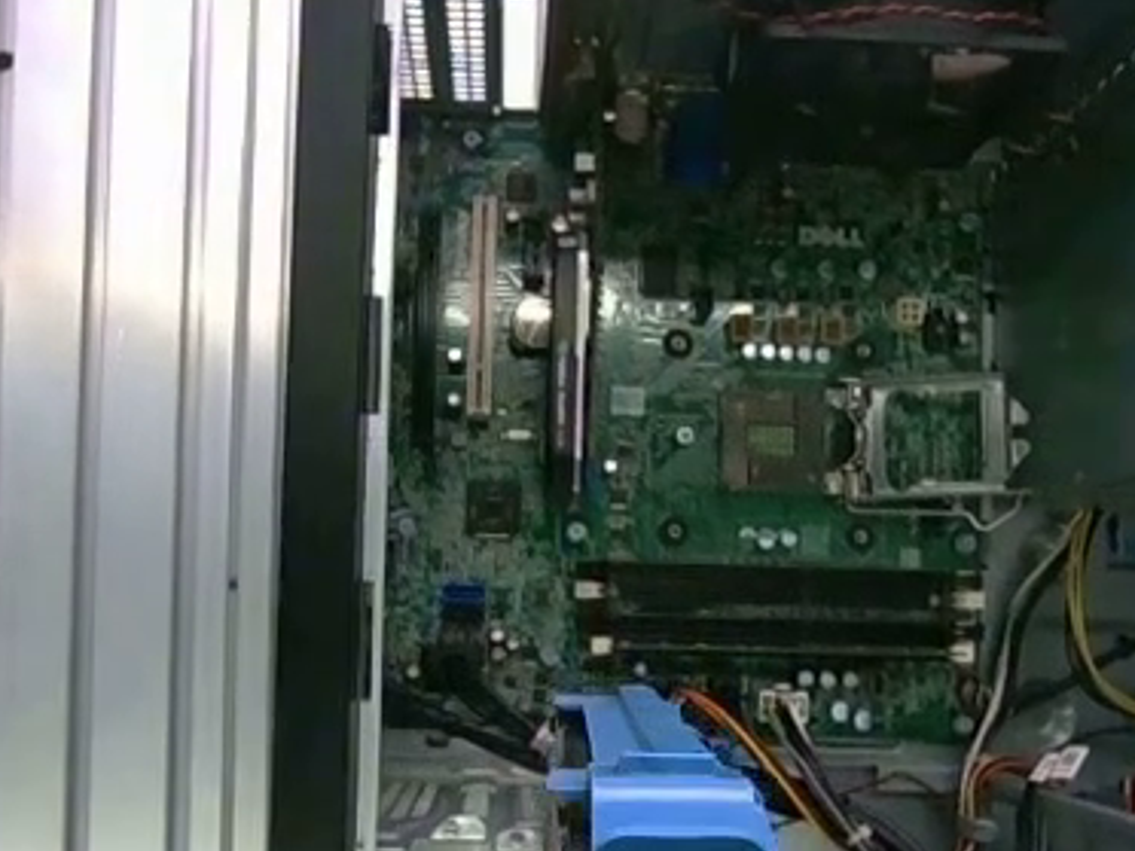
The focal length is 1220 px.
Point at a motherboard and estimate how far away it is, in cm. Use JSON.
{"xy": [700, 422], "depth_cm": 48.2}
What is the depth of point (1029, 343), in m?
0.462
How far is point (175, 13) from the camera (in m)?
0.497
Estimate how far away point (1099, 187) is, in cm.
41.0
